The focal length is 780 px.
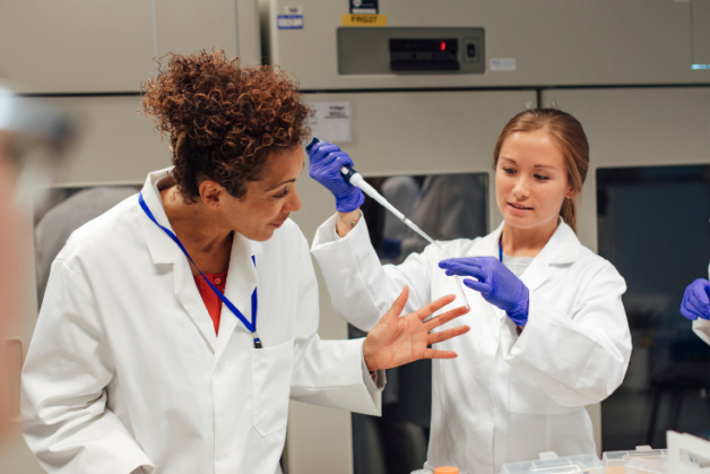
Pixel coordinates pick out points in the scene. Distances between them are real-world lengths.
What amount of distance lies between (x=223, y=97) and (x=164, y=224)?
0.89ft

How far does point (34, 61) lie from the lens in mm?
2062

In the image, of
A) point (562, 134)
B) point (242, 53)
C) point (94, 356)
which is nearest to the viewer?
point (94, 356)

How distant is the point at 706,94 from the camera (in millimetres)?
2536

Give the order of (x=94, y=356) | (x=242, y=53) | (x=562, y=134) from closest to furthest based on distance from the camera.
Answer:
(x=94, y=356)
(x=562, y=134)
(x=242, y=53)

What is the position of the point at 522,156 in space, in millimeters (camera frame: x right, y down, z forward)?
(386, -184, 1804)

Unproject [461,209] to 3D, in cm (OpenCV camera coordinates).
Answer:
(32, -8, 235)

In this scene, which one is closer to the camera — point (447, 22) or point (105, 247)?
point (105, 247)

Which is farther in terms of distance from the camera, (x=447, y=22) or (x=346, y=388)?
(x=447, y=22)

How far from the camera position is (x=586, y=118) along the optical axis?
2.43 meters

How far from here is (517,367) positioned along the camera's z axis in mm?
1609

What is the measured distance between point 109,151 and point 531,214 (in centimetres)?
113

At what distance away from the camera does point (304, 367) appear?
64.5 inches

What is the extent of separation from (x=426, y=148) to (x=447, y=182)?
12 cm

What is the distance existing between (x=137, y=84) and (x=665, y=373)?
1.89 m

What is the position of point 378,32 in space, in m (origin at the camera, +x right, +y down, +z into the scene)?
(0.07, -0.59, 2.26)

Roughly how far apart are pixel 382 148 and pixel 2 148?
1.94m

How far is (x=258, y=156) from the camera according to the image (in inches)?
56.8

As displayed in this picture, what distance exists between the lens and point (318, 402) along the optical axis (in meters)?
1.68

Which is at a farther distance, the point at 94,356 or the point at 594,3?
the point at 594,3

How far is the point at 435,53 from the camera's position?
2.31 metres

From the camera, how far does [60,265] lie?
56.5 inches

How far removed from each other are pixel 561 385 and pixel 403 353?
1.10 ft
